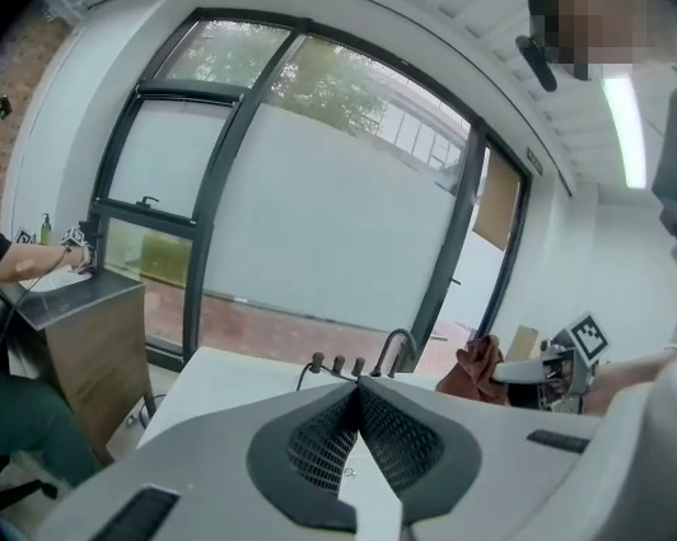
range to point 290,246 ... 107.1 cm
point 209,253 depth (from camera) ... 97.5 cm
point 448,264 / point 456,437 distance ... 148.5 cm
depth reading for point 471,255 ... 141.4 cm
